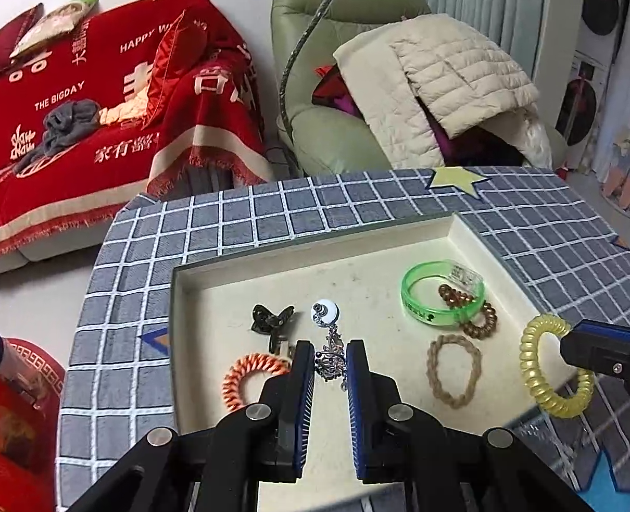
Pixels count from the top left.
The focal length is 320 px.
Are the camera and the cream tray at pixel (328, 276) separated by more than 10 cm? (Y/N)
Y
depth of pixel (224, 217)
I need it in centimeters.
roughly 37.5 cm
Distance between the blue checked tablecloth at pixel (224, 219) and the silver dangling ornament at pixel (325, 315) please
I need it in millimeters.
roughly 269 mm
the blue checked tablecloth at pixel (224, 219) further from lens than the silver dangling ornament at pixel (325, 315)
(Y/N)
Y
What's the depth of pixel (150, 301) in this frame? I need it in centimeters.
roughly 28.0 cm
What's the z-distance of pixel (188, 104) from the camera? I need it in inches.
roughly 28.8 in
